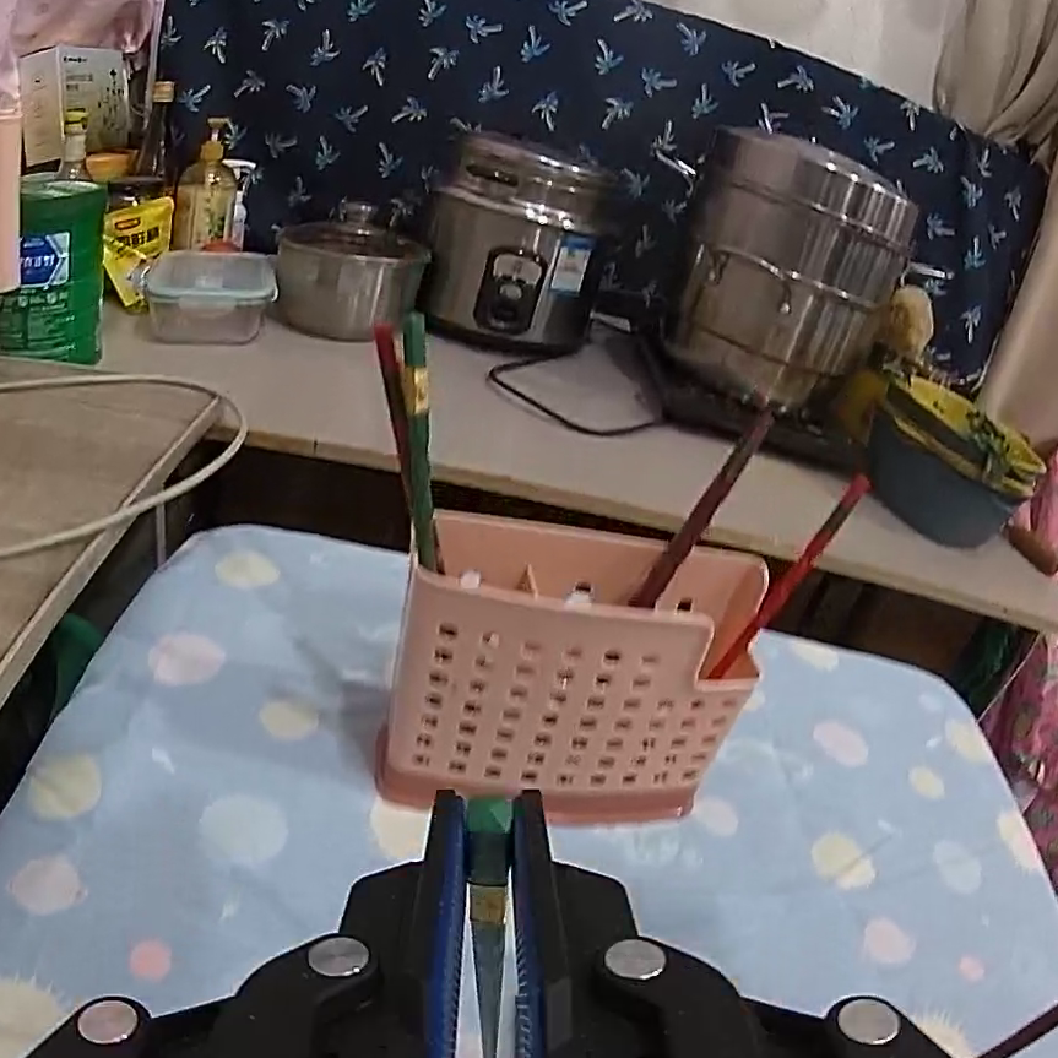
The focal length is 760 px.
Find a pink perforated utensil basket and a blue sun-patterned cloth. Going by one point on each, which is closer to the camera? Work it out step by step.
Pink perforated utensil basket: pixel (530, 678), depth ≈ 34.4 cm
Blue sun-patterned cloth: pixel (346, 70), depth ≈ 89.3 cm
Comparison: 34.4 < 89.3
Answer: pink perforated utensil basket
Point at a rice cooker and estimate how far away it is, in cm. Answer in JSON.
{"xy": [522, 220], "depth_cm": 78.2}
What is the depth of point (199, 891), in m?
0.322
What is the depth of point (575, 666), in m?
0.340
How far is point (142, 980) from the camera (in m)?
0.280
